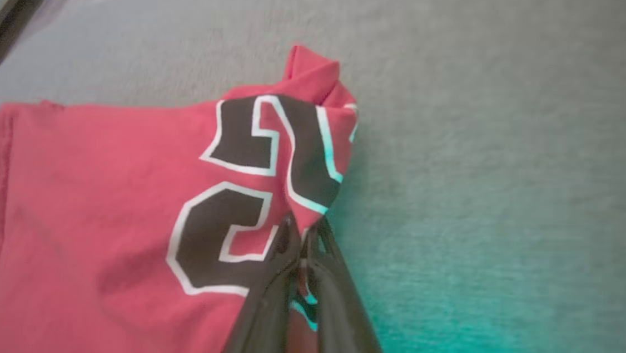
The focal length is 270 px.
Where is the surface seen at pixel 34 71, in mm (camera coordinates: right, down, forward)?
(-301, -115, 278)

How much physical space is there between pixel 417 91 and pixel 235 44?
0.114 meters

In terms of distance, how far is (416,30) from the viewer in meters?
0.133

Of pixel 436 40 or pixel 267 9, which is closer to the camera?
pixel 436 40

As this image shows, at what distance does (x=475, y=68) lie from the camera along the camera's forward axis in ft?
0.382

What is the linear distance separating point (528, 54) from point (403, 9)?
0.060m

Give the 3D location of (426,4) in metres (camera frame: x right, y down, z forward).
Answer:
(0.055, -0.082, 0.138)

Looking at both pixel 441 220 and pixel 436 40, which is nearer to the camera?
pixel 441 220

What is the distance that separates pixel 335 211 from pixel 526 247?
2.51 inches

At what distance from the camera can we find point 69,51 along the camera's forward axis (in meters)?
0.264

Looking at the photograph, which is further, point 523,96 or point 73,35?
point 73,35

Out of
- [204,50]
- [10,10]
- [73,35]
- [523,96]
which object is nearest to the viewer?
[523,96]

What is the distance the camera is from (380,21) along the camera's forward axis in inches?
5.60

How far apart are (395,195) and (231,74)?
0.380 feet

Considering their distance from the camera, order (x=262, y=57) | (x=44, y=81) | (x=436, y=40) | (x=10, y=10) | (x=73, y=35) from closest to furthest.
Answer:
(x=436, y=40), (x=262, y=57), (x=44, y=81), (x=73, y=35), (x=10, y=10)

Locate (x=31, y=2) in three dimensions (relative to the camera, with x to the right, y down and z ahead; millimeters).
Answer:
(-1971, -1230, 1799)

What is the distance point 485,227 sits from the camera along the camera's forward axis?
0.093m

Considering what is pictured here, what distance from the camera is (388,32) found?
13.7 cm

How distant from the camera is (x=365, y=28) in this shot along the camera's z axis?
5.63 inches

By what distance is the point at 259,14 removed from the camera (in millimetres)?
176

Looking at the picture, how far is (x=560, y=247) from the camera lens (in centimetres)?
8.5

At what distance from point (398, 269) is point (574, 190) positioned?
0.062m
